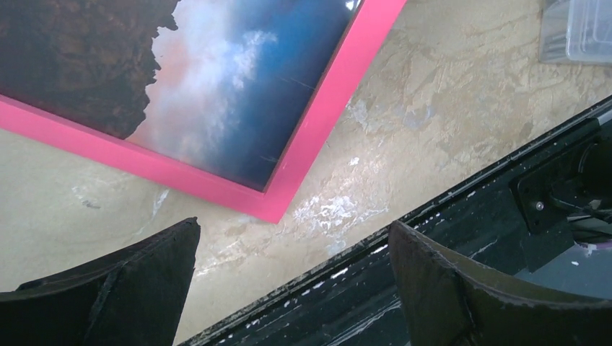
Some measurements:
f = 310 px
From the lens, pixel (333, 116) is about 20.8 cm away.
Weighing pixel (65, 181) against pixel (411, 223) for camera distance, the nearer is pixel (65, 181).
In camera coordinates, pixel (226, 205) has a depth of 24.6 cm.
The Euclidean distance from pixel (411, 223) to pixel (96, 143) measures 28.0 cm.
